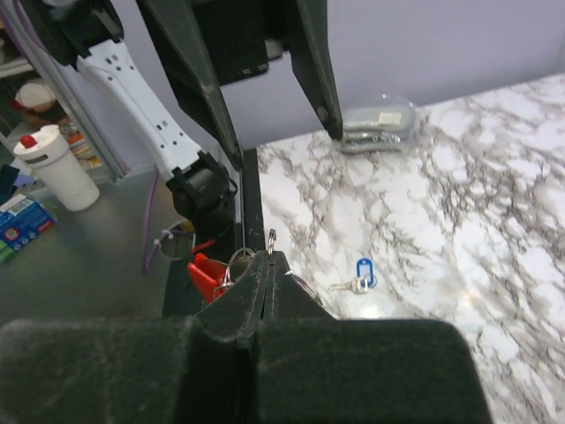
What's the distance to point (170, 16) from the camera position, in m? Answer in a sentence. Point (170, 16) is at a depth of 0.152 metres.
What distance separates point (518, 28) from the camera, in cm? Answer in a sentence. From where the picture was taken, point (518, 28) is about 72.7 centimetres away.
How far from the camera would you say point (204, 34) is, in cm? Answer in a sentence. Relative to the camera, point (204, 34) sits at a depth of 19.0 centimetres.
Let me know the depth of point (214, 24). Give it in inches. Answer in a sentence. Measured from the camera, point (214, 24) is 7.4 inches away.
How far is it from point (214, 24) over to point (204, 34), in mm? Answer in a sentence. The segment joining point (214, 24) and point (204, 34) has a length of 8 millimetres.
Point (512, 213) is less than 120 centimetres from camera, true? Yes
